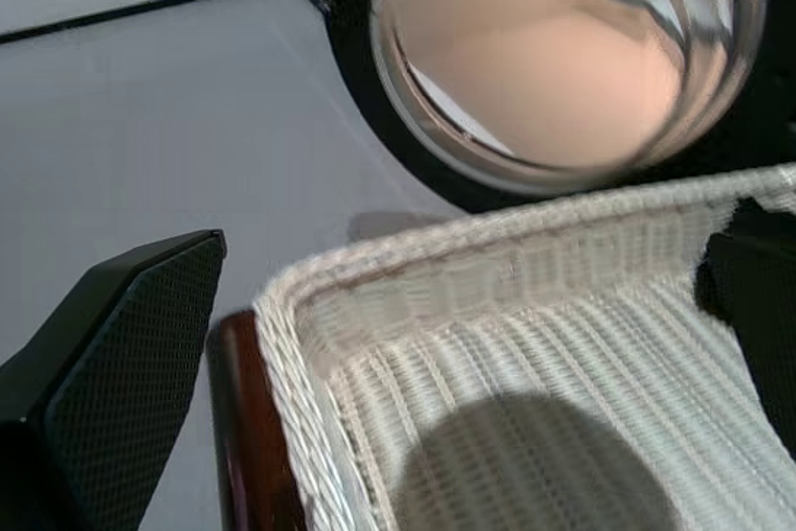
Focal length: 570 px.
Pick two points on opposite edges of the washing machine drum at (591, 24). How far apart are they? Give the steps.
Actual span ≈ 33.9 cm
Opposite edges: (328, 24), (763, 24)
Span in the image = 763 − 328 = 435 px
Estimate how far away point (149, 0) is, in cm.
162.5
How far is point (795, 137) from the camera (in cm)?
39.5
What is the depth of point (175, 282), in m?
0.090
